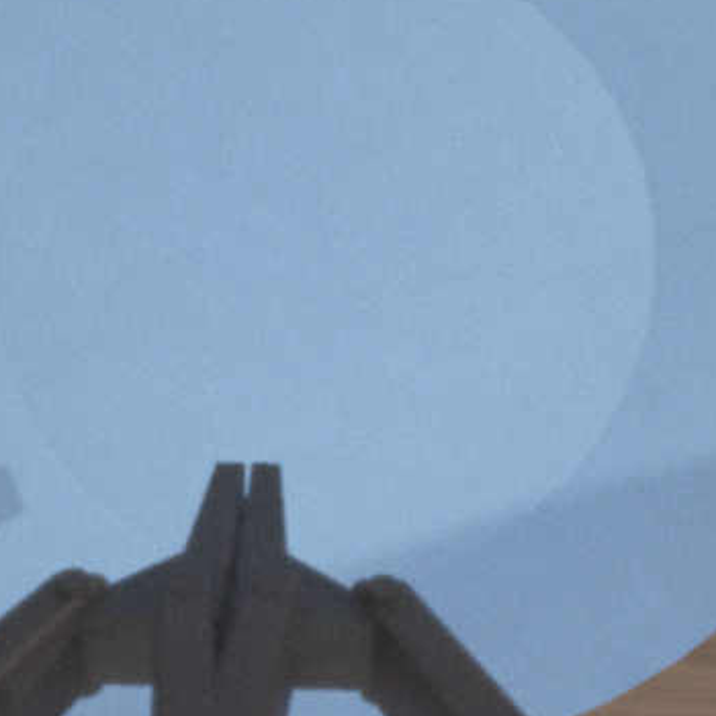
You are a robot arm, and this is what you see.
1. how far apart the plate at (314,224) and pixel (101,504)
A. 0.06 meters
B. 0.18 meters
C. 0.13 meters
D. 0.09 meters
D
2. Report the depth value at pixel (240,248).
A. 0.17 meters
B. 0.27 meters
A
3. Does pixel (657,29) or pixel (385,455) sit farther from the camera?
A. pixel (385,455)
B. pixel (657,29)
A
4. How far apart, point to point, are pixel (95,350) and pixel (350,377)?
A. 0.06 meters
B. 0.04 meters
A
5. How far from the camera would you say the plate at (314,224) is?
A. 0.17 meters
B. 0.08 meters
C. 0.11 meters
A
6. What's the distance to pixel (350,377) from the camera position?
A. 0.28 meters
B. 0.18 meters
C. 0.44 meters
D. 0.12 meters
B
